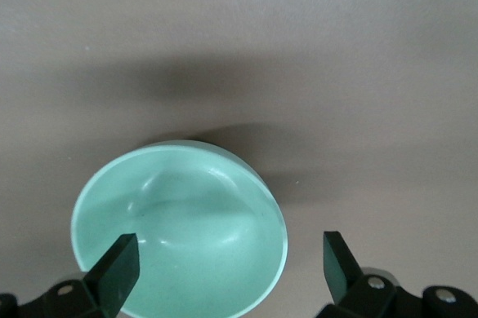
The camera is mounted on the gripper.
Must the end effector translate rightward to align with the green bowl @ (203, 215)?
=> no
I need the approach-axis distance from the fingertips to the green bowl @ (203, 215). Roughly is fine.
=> 7 centimeters
